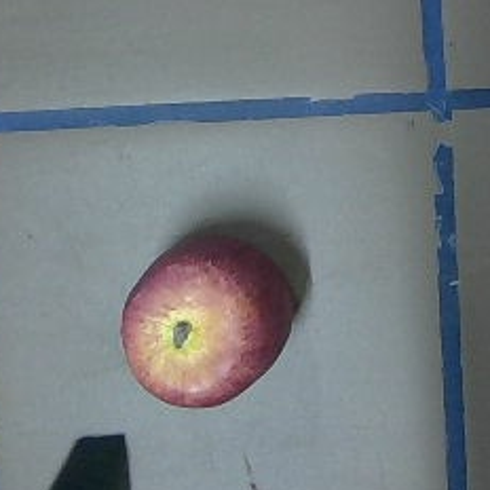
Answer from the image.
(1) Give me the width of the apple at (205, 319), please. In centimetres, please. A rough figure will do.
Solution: That'd be about 7 centimetres.
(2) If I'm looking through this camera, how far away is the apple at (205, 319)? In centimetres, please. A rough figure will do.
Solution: I'd say 44 centimetres.
